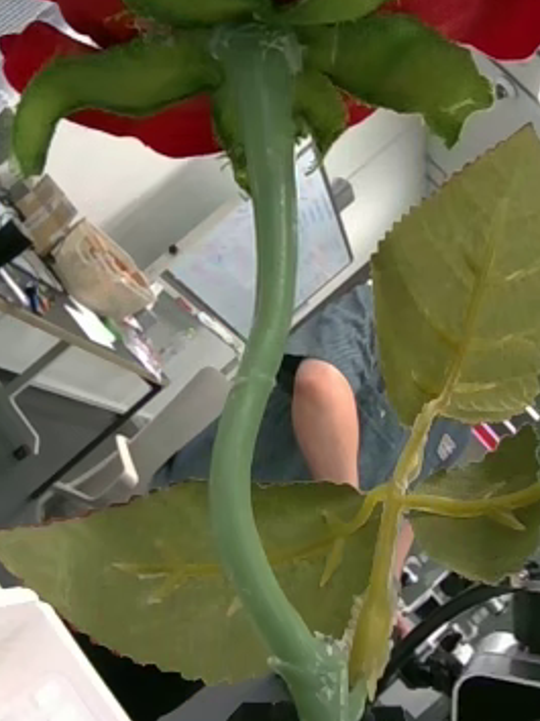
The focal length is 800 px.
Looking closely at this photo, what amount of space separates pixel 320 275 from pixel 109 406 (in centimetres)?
162.6

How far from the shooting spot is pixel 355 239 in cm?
594.4

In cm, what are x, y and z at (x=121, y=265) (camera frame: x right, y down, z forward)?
(-55.1, -35.8, 302.4)

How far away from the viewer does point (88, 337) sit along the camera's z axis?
262.7 centimetres

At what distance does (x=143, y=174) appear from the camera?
354.8cm

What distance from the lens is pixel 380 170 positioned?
211.51 inches

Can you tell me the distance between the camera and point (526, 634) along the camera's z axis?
176mm

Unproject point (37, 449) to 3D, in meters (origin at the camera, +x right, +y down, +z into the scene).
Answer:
(-1.012, 0.385, 3.604)

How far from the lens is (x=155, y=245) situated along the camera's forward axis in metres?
4.04

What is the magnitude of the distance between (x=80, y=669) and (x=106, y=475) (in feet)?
4.30

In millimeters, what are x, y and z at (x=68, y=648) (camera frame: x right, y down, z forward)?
(-179, 257, 737)

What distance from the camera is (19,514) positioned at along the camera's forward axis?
3.09 meters

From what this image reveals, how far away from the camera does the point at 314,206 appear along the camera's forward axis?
4474mm

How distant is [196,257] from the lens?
398.9 cm
